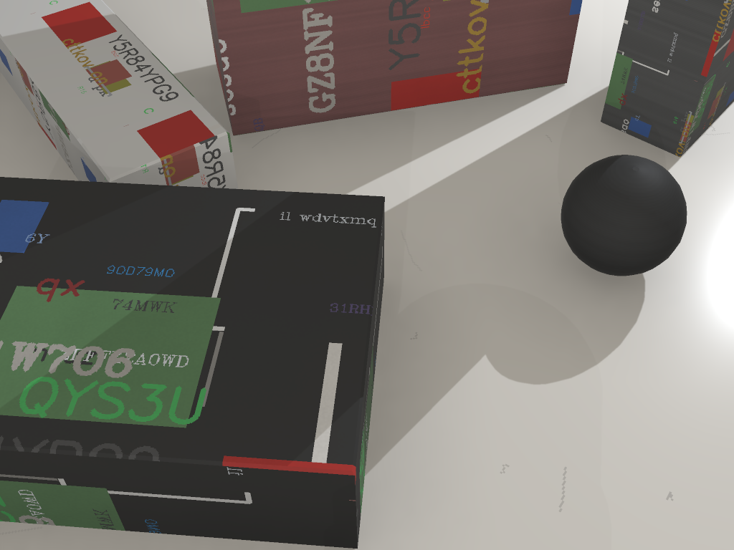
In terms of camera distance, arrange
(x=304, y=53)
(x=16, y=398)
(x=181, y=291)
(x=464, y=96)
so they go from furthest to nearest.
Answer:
(x=464, y=96) > (x=304, y=53) > (x=181, y=291) > (x=16, y=398)

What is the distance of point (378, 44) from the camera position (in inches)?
14.15

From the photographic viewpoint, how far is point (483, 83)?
0.387 metres

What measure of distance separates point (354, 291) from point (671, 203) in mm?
114

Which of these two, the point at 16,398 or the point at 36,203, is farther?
the point at 36,203

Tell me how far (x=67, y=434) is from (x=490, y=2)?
0.791 ft

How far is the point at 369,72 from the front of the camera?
1.208 ft

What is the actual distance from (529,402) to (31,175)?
22.2cm

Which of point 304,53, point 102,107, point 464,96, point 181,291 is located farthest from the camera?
point 464,96

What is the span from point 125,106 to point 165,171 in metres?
0.037

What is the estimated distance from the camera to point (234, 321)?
0.816 feet

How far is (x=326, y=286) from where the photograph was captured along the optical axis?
0.846 ft

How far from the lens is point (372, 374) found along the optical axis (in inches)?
10.70

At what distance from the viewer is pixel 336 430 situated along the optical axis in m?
0.223

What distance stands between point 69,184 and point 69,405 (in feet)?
0.300

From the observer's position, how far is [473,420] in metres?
0.275

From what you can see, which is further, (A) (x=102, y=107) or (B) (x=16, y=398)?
(A) (x=102, y=107)

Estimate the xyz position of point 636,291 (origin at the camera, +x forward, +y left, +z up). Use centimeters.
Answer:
(31.2, -9.7, -0.6)

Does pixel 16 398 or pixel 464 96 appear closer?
pixel 16 398

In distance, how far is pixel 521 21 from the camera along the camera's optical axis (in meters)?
0.369

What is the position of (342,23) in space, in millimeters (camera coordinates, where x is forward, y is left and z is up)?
(348, 10, 101)

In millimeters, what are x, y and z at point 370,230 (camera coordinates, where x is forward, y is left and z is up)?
(274, -1, 14)

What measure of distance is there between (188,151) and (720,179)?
0.697ft
